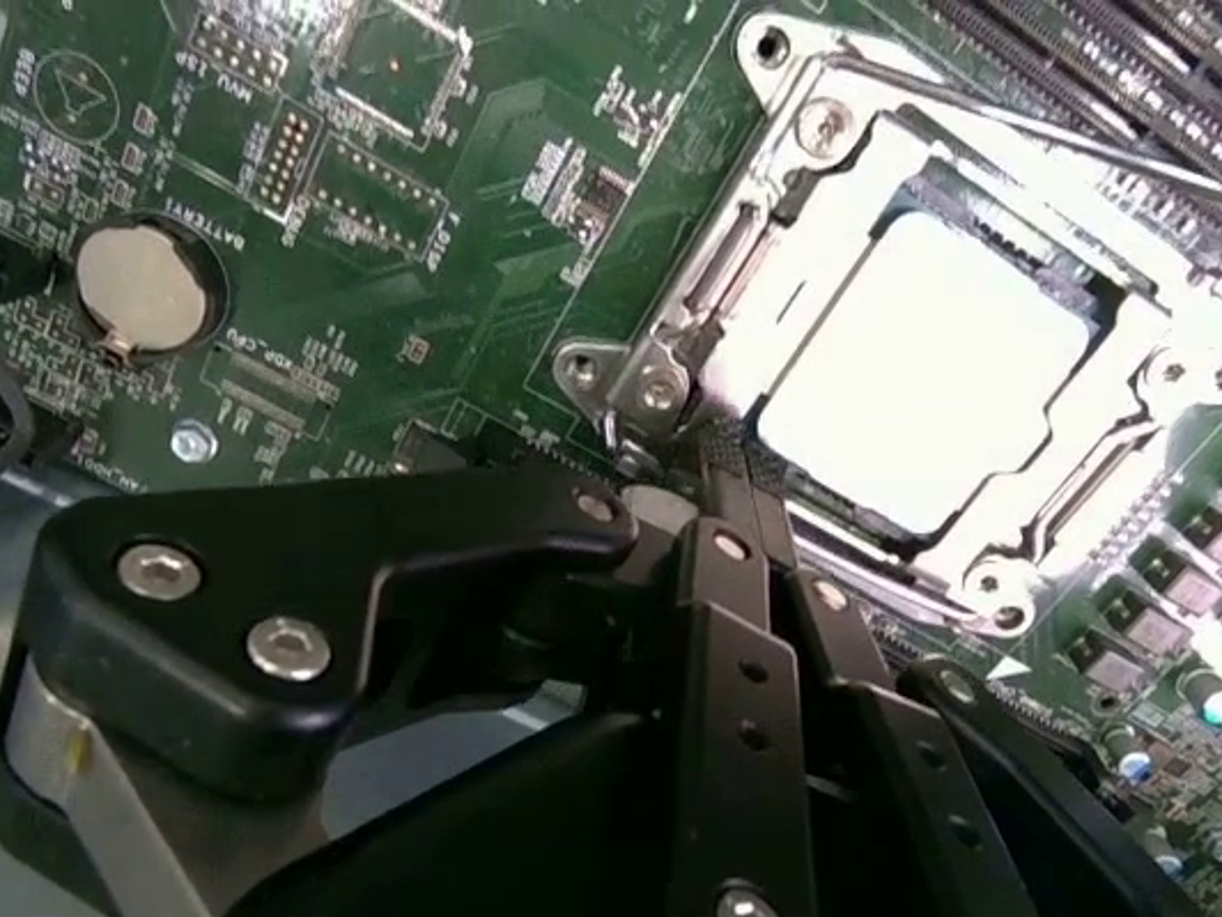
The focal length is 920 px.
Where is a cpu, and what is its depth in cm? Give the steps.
Pixel: (938, 355)
Edge pixels: (851, 497), (1012, 262)
Apparent size = √((1012 − 851)² + (497 − 262)²) = 285 px
Real size ≈ 4.4 cm
Distance from the camera = focal length × real size ÷ apparent size = 920 × 4.4 ÷ 285 = 14.2 cm
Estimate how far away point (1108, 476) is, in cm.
15.6
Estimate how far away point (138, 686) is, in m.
0.068
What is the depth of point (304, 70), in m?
0.132
